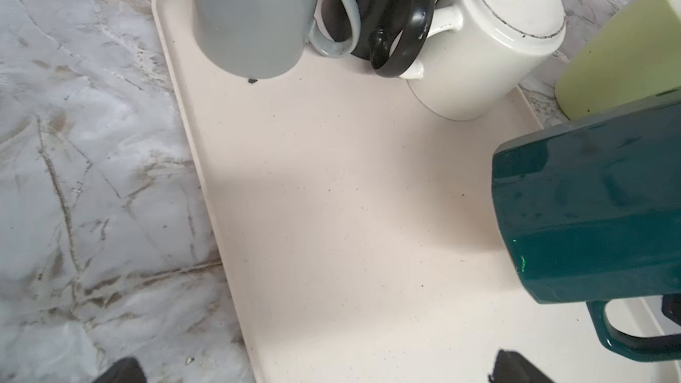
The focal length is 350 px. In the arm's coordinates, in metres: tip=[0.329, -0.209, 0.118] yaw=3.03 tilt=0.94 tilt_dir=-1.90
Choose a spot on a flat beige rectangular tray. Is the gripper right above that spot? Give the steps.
Flat beige rectangular tray: at (341, 227)
Where the gripper would land: (268, 362)
Error right in the picture ≈ 0.041 m
Error up in the picture ≈ 0.070 m
Picture right, in the arm's axes = (cos(yaw), sin(yaw)) = (cos(3.03), sin(3.03)) = (-0.994, 0.111)
Picture up, in the arm's axes = (-sin(yaw), cos(yaw)) = (-0.111, -0.994)
Move = error right · picture right + error up · picture up = 0.041 · (-0.994, 0.111) + 0.070 · (-0.111, -0.994) = (-0.049, -0.065) m
Target = tip + move = (0.329, -0.209) + (-0.049, -0.065) = (0.280, -0.274) m
Distance to move = √((-0.049)² + (-0.065)²) = 0.081 m
Lined up (within 0.02 m)? 0.081 ≥ 0.02, so no
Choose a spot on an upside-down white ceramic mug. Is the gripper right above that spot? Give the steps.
Upside-down white ceramic mug: at (488, 31)
Where the gripper would land: (268, 362)
Error right in the picture ≈ 0.111 m
Error up in the picture ≈ 0.166 m
Picture right, in the arm's axes = (cos(yaw), sin(yaw)) = (cos(3.03), sin(3.03)) = (-0.994, 0.111)
Picture up, in the arm's axes = (-sin(yaw), cos(yaw)) = (-0.111, -0.994)
Move = error right · picture right + error up · picture up = 0.111 · (-0.994, 0.111) + 0.166 · (-0.111, -0.994) = (-0.129, -0.153) m
Target = tip + move = (0.329, -0.209) + (-0.129, -0.153) = (0.200, -0.362) m
Distance to move = √((-0.129)² + (-0.153)²) = 0.200 m
Lined up (within 0.02 m)? 0.200 ≥ 0.02, so no
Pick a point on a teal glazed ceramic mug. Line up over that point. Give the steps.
Teal glazed ceramic mug: at (663, 196)
Where the gripper would land: (268, 362)
Error right in the picture ≈ 0.125 m
Error up in the picture ≈ 0.052 m
Picture right, in the arm's axes = (cos(yaw), sin(yaw)) = (cos(3.03), sin(3.03)) = (-0.994, 0.111)
Picture up, in the arm's axes = (-sin(yaw), cos(yaw)) = (-0.111, -0.994)
Move = error right · picture right + error up · picture up = 0.125 · (-0.994, 0.111) + 0.052 · (-0.111, -0.994) = (-0.130, -0.038) m
Target = tip + move = (0.329, -0.209) + (-0.130, -0.038) = (0.199, -0.247) m
Distance to move = √((-0.130)² + (-0.038)²) = 0.135 m
Already lined up (within 0.02 m)? 0.135 ≥ 0.02, so no
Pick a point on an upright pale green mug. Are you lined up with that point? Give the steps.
Upright pale green mug: at (658, 41)
Where the gripper would land: (268, 362)
Error right in the picture ≈ 0.246 m
Error up in the picture ≈ 0.185 m
Picture right, in the arm's axes = (cos(yaw), sin(yaw)) = (cos(3.03), sin(3.03)) = (-0.994, 0.111)
Picture up, in the arm's axes = (-sin(yaw), cos(yaw)) = (-0.111, -0.994)
Move = error right · picture right + error up · picture up = 0.246 · (-0.994, 0.111) + 0.185 · (-0.111, -0.994) = (-0.265, -0.157) m
Target = tip + move = (0.329, -0.209) + (-0.265, -0.157) = (0.064, -0.366) m
Distance to move = √((-0.265)² + (-0.157)²) = 0.308 m
Lined up (within 0.02 m)? 0.308 ≥ 0.02, so no
